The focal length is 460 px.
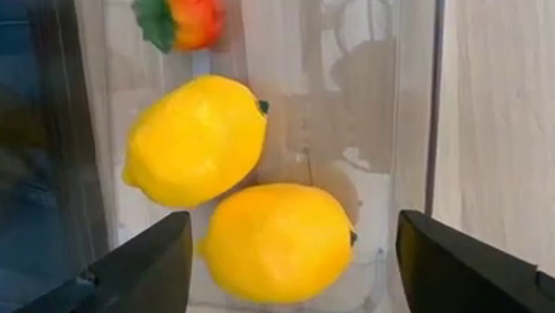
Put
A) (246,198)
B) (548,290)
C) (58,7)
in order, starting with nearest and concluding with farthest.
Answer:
(548,290), (246,198), (58,7)

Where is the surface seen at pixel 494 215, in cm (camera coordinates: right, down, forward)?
(9.7, 2.6, 21.3)

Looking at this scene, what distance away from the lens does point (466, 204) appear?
8.47 inches

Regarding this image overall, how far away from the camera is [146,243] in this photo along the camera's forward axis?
8.5 cm

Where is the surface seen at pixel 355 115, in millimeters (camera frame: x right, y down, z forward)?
(36, -19, 220)

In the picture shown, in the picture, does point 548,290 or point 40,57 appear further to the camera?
point 40,57

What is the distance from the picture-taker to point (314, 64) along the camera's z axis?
221 mm

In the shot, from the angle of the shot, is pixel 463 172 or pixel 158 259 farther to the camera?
pixel 463 172

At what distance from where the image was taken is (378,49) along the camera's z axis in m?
0.21

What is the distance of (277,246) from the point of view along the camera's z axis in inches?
7.21

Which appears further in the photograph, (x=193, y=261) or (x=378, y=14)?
(x=193, y=261)

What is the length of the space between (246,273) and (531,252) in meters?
0.13

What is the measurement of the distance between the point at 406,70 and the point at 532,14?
0.05 meters

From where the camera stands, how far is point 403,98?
214 millimetres

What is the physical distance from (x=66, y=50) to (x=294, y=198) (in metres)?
0.16

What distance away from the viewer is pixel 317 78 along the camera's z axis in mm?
222

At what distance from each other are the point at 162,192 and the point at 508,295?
14.8cm

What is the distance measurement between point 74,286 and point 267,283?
0.12 meters

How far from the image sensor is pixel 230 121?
190 mm

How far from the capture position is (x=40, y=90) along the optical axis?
0.26 metres

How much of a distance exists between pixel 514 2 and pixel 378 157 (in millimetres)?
86

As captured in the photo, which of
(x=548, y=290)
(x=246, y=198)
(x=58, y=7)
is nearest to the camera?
(x=548, y=290)

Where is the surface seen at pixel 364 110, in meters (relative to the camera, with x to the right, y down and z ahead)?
(0.040, -0.021, 0.219)
